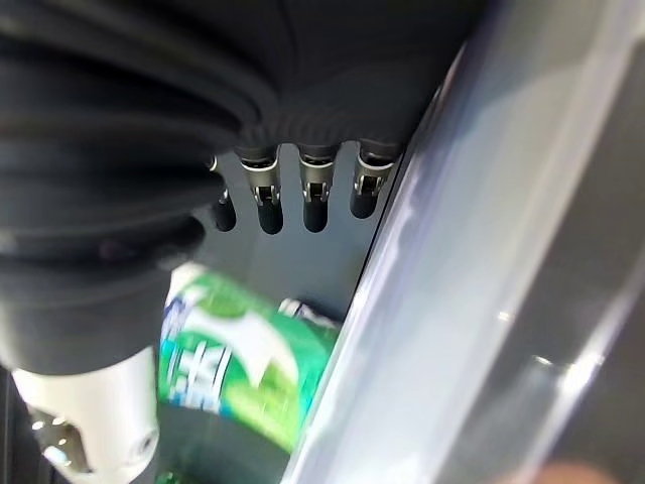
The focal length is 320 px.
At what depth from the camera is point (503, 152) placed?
82mm

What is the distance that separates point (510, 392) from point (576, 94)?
0.320ft

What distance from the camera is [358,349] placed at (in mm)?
106

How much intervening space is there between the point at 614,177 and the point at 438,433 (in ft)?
0.34

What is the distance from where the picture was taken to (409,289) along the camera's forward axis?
3.78 inches

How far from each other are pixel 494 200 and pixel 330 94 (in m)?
0.05

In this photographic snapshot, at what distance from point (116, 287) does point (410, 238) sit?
7.6 centimetres

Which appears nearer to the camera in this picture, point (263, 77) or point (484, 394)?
point (263, 77)

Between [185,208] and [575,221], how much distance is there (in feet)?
0.43

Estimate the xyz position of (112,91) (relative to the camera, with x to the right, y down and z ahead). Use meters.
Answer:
(-0.026, -0.022, 0.042)

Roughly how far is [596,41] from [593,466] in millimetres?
145

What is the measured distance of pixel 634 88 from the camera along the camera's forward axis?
0.283 feet

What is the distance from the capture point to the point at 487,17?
0.267ft

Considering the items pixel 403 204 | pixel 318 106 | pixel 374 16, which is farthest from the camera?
pixel 403 204

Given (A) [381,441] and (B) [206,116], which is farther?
(A) [381,441]

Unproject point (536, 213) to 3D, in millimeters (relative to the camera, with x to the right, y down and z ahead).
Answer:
(72, -14, 100)

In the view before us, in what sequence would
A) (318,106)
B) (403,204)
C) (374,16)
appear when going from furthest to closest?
(403,204)
(318,106)
(374,16)

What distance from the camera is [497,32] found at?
80 mm

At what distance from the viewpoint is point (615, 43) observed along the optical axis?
0.243 feet

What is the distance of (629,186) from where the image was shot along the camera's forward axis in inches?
4.13

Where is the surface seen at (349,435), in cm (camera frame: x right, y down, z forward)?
(1.4, 6.0, 10.8)

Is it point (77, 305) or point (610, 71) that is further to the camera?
point (610, 71)

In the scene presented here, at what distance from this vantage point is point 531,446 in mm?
123
